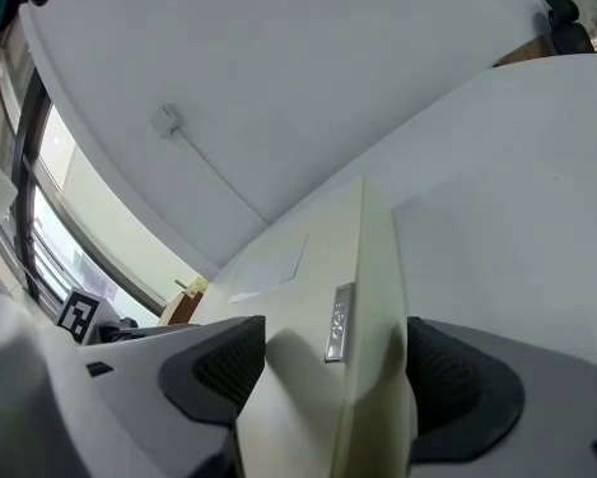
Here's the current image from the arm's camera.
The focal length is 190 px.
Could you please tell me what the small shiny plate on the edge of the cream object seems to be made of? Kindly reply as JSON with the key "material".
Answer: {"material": "metal"}
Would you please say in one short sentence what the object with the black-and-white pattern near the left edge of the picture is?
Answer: It is a visual tracking marker with a square black-and-white pattern.
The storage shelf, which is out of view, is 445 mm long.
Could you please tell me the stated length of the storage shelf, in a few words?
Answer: 445 mm long.
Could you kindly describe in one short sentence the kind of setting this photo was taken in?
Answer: It was taken indoors, in a room with large white surfaces and windows on one side.
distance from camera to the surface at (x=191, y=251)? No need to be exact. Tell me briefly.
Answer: Roughly 72cm.
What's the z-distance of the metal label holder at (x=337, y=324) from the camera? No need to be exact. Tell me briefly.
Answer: Maybe 8cm.
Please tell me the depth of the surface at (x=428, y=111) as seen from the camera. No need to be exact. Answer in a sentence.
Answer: It's 34cm away.
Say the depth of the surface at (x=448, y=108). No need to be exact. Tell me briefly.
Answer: Looks like 27cm.
